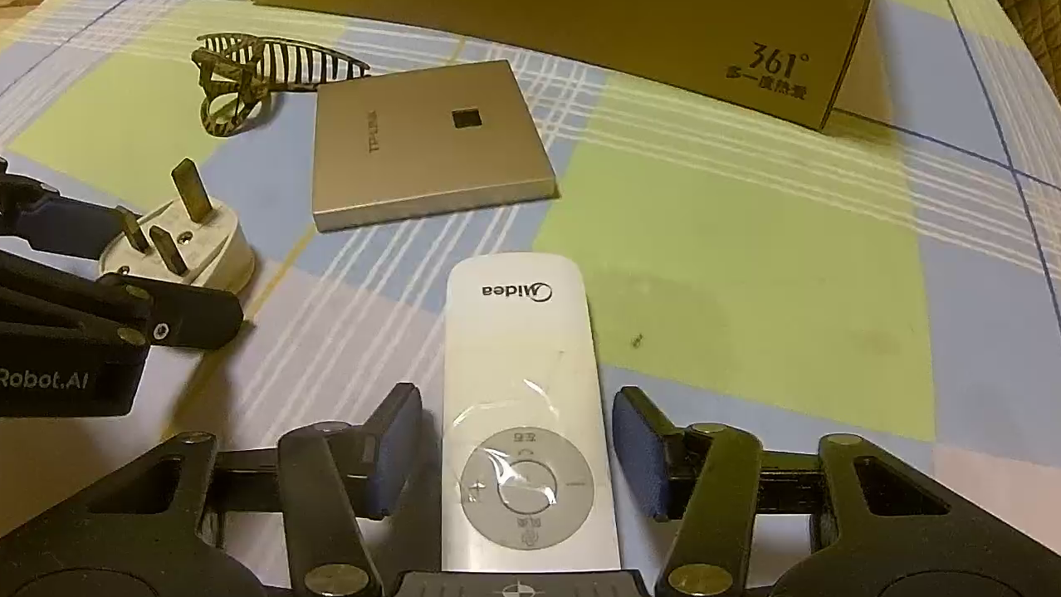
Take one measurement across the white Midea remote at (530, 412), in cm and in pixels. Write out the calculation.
Actual span: about 3.6 cm
Edge pixels: (442, 412), (603, 412)
Apparent span = 603 - 442 = 161 px
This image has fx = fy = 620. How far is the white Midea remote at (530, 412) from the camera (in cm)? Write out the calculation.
Depth = focal length * actual span / apparent span = 620 * 3.6 / 161 = 13.9 cm
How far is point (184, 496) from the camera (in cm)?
6.8
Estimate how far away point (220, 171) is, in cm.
23.7
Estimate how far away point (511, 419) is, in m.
0.136
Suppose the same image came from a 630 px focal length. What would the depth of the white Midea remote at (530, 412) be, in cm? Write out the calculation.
Depth = focal length * actual span / apparent span = 630 * 3.6 / 161 = 14.1 cm
